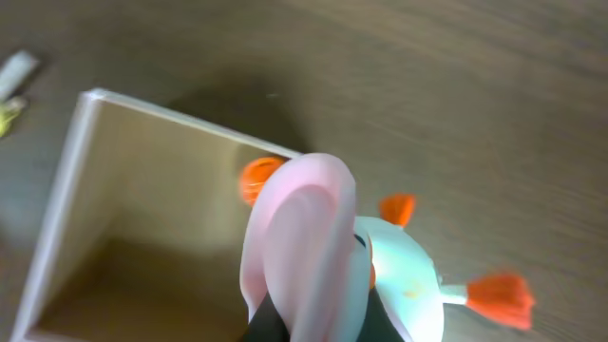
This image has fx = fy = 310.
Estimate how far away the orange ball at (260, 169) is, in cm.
30.4
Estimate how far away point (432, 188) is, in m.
0.34
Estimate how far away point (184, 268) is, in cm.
32.0
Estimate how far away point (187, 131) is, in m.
0.31
